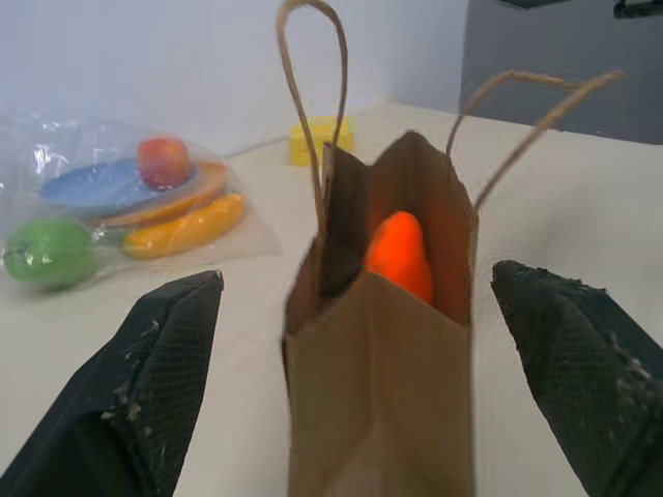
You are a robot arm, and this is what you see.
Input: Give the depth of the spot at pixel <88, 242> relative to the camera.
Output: 0.400 metres
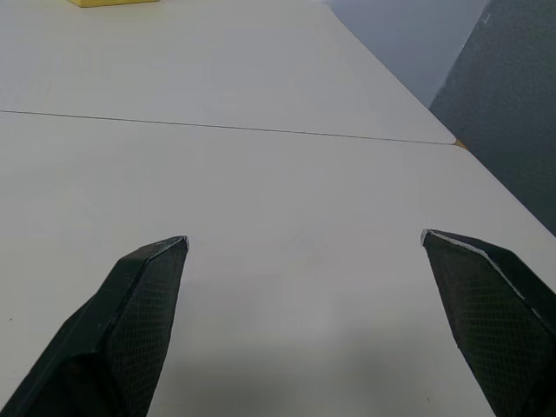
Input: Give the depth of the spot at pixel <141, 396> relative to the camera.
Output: 0.069 metres
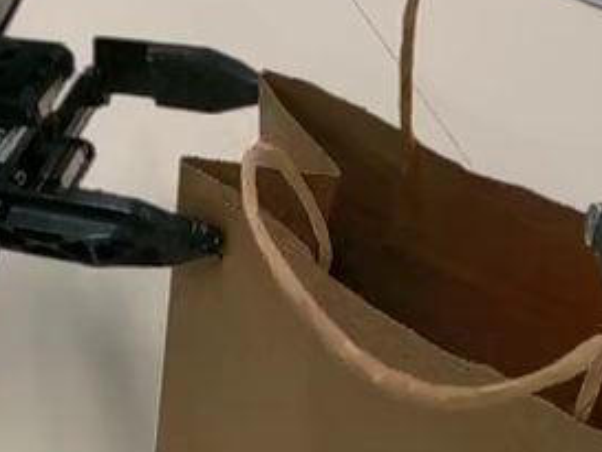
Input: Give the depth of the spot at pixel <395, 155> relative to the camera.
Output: 0.272 metres
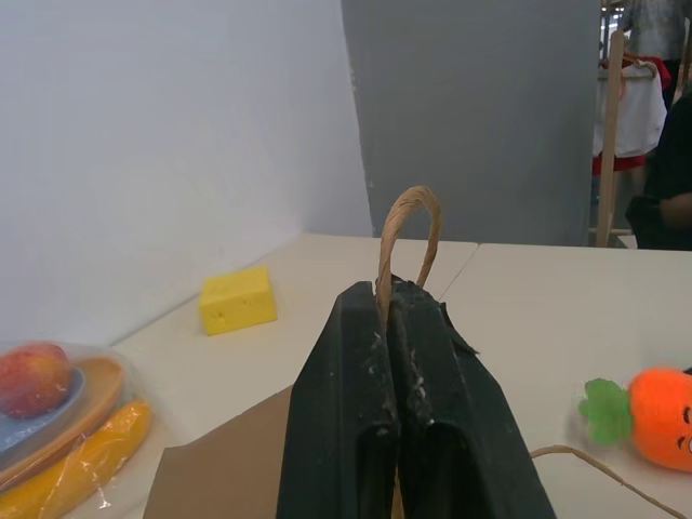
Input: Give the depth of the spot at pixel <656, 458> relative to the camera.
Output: 0.289 metres
